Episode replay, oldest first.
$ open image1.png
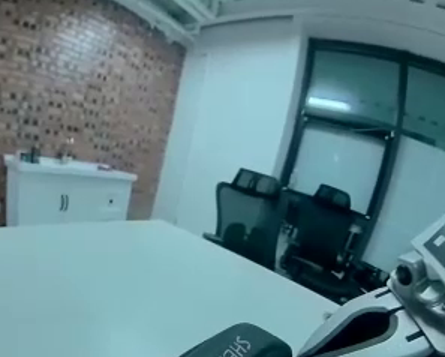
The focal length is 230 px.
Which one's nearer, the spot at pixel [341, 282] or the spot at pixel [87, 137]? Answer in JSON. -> {"value": "spot at pixel [341, 282]"}
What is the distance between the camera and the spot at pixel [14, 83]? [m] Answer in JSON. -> {"value_m": 1.29}
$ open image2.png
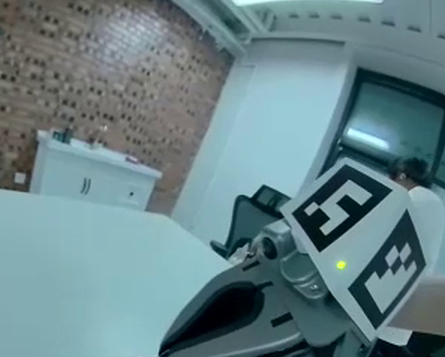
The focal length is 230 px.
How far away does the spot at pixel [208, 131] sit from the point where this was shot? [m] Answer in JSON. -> {"value_m": 2.90}
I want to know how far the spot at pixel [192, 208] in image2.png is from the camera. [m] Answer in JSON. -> {"value_m": 2.73}
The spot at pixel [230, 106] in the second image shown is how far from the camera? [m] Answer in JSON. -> {"value_m": 2.83}
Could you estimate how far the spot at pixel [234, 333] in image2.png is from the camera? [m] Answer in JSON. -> {"value_m": 0.13}
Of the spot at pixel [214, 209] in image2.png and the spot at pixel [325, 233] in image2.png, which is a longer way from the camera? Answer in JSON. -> {"value": "spot at pixel [214, 209] in image2.png"}
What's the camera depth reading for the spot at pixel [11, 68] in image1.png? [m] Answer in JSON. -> {"value_m": 1.25}
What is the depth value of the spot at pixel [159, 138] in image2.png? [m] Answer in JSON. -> {"value_m": 2.45}
